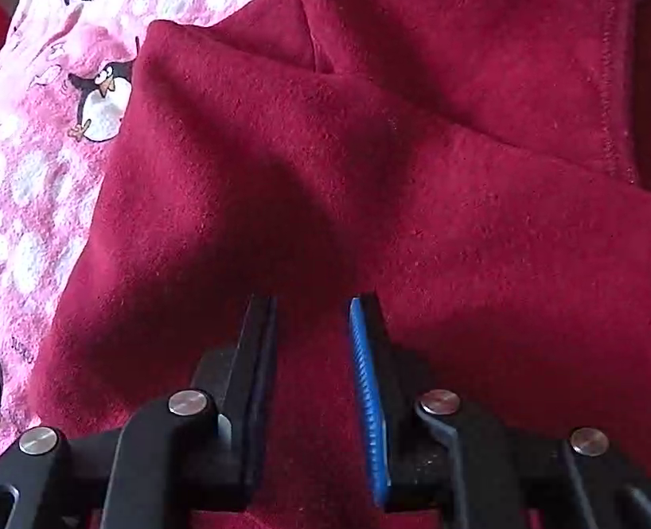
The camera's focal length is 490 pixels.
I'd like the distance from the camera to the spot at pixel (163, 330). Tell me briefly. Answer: 13.4 centimeters from the camera.
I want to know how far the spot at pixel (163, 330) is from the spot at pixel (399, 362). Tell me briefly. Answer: About 7.2 centimeters, straight-line.
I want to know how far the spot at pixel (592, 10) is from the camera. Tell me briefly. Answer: That's 11.2 centimeters.
